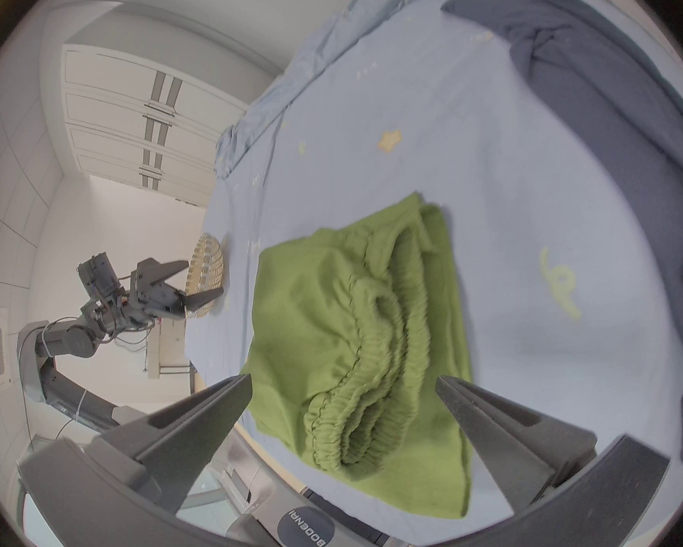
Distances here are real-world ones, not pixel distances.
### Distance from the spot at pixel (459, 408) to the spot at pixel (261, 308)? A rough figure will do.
Approximately 22 centimeters.

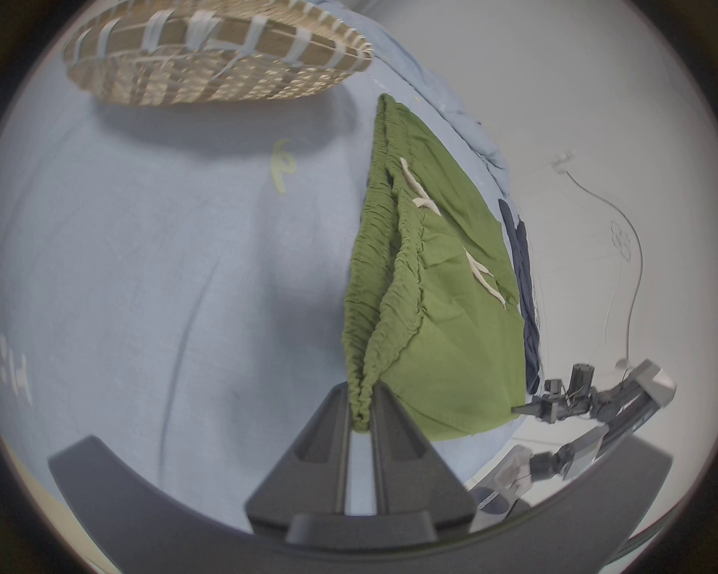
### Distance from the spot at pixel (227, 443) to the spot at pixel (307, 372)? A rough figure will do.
Approximately 6 centimeters.

